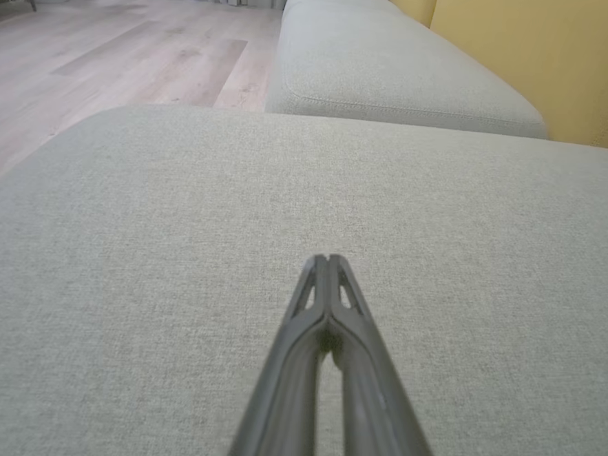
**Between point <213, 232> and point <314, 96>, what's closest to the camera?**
Point <213, 232>.

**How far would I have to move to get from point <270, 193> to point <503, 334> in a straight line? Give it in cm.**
About 19.8 centimetres.

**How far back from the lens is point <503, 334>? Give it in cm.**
About 19.6 centimetres.

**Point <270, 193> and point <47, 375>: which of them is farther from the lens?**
Point <270, 193>.

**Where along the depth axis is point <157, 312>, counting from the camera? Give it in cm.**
About 19.6 centimetres.

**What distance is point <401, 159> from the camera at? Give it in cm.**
About 34.5 centimetres.

